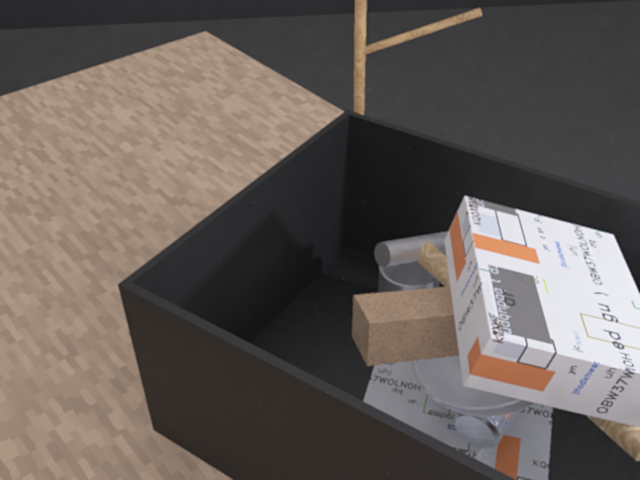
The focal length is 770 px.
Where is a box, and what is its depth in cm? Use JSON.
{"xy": [405, 325], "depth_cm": 73.3}
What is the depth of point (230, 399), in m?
0.719
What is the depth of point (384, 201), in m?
1.017
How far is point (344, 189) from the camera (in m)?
1.033
